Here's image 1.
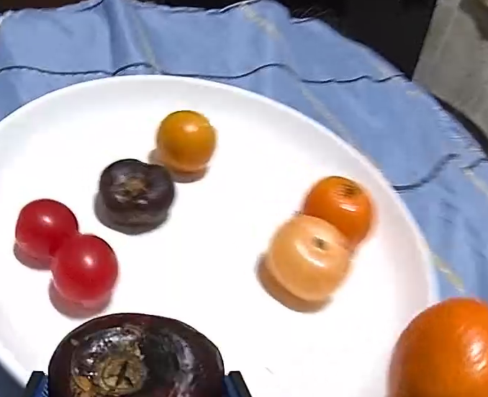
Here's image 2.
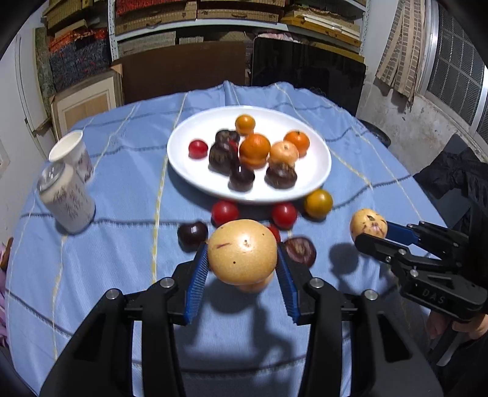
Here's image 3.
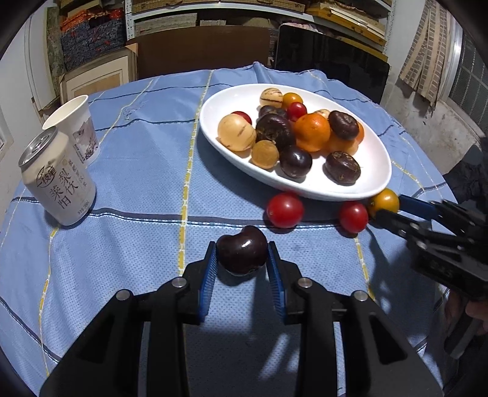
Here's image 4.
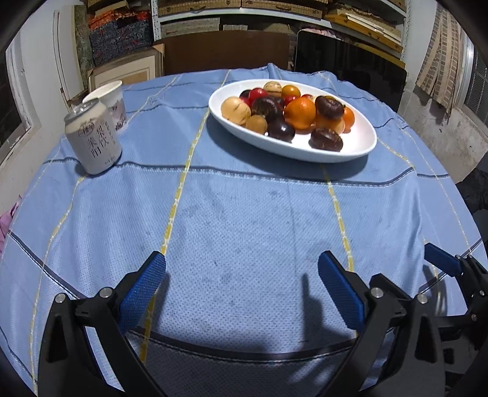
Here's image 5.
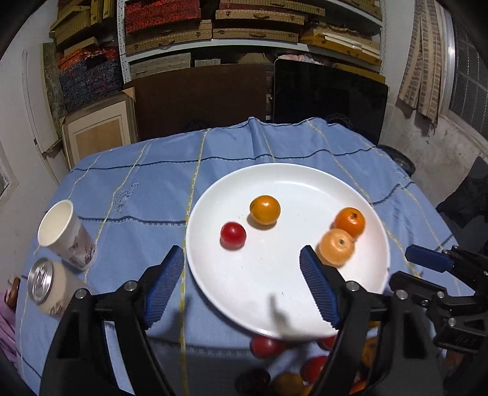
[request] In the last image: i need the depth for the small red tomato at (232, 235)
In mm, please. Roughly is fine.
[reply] Depth: 205 mm.
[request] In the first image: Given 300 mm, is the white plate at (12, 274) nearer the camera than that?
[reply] Yes.
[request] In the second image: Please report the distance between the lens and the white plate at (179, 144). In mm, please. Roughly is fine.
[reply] Roughly 276 mm from the viewpoint.
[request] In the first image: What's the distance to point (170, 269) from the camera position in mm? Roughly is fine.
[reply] I'd say 216 mm.
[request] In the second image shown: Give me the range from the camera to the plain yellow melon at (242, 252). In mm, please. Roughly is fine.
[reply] Roughly 96 mm.
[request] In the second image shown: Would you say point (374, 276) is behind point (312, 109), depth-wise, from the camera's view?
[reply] No.
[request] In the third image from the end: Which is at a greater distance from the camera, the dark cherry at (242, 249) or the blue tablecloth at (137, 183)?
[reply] My answer is the blue tablecloth.
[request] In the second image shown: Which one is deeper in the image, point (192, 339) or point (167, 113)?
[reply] The farther one is point (167, 113).
